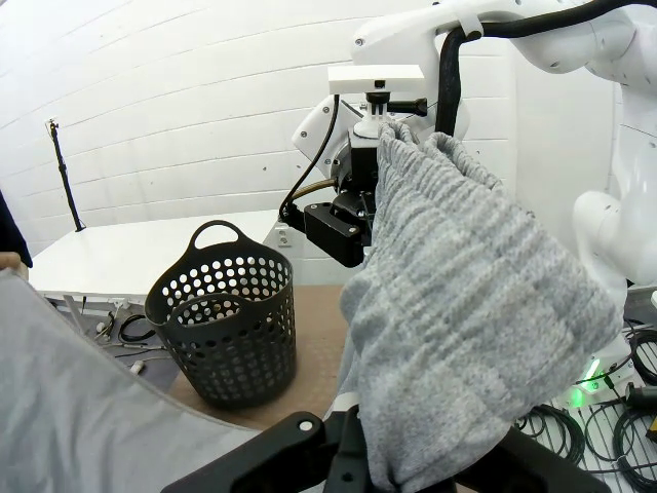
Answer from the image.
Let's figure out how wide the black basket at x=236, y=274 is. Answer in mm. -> Something like 276 mm.
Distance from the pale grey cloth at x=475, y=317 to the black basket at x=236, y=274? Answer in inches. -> Close to 24.7 in.
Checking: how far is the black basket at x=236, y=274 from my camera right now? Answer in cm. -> It's roughly 67.0 cm from the lens.
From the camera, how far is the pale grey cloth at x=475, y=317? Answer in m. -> Somewhere near 0.077 m.
